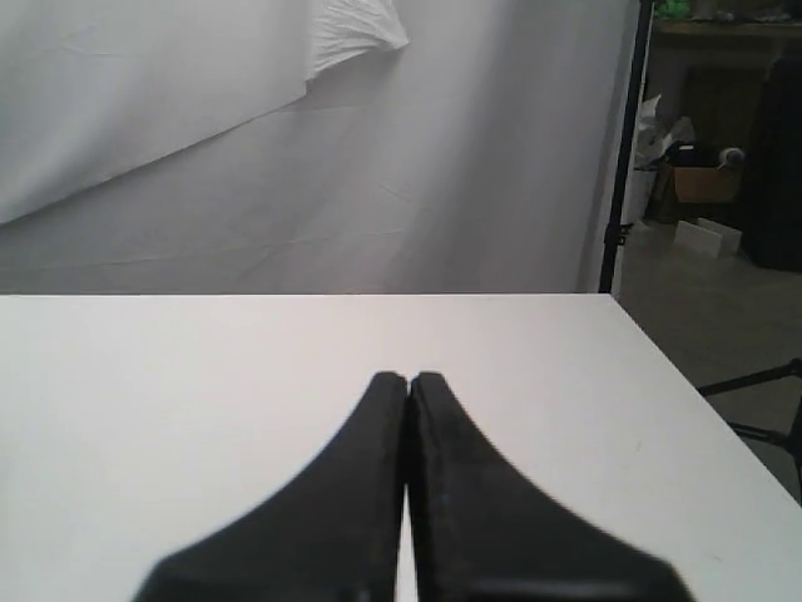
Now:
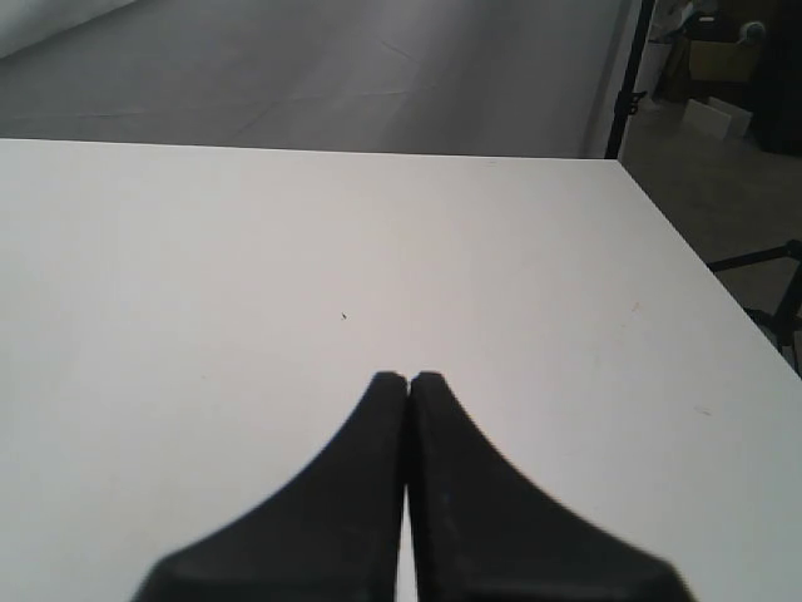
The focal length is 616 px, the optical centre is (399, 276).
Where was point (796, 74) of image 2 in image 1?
[778, 194]
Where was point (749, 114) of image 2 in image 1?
[739, 233]
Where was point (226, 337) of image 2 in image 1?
[229, 500]
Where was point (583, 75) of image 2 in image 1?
[571, 211]
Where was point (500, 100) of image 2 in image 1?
[494, 236]
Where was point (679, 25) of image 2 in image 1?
[661, 154]
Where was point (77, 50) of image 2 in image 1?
[96, 206]
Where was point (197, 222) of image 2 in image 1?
[204, 376]
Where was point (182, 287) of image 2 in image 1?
[187, 447]
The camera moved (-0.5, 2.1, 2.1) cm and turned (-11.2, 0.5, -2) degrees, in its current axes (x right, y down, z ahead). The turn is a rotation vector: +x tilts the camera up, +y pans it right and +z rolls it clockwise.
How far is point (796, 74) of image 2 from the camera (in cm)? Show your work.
Same point in image 1: (778, 194)
Lens distortion: small
Corrected for the turn = (778, 194) rotated by (11.2, -0.5, 2) degrees = (792, 81)
Shift in y = 81 - 74 = 7 px, too small to triangulate
Estimated depth ≈ 263.5 cm
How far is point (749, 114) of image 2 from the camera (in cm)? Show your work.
Same point in image 1: (739, 233)
Lens distortion: small
Corrected for the turn = (739, 233) rotated by (11.2, -0.5, 2) degrees = (746, 122)
Shift in y = 122 - 114 = 8 px, too small to triangulate
Estimated depth ≈ 281.9 cm
